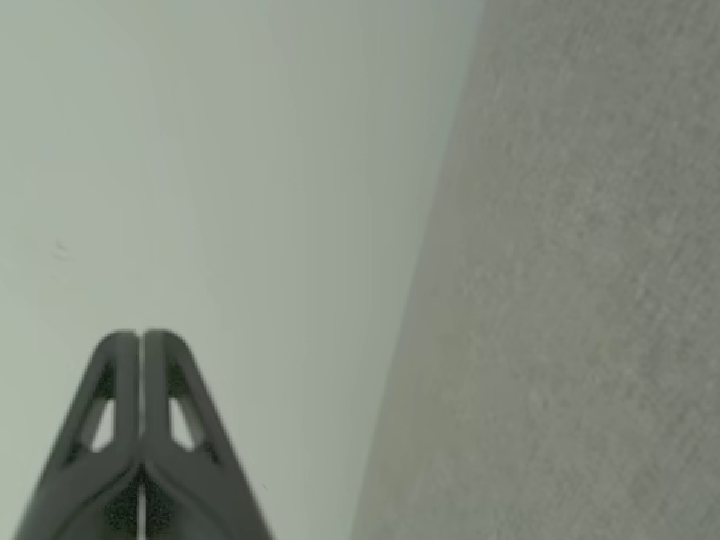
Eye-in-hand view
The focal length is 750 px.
| pixel (72, 98) or pixel (668, 380) farther away | Pixel (72, 98) |
| pixel (444, 81) or pixel (523, 386) farther away | Pixel (444, 81) |
| pixel (530, 156) or pixel (23, 482) farther away | Pixel (23, 482) |
| pixel (528, 467) depth value | 293 mm |
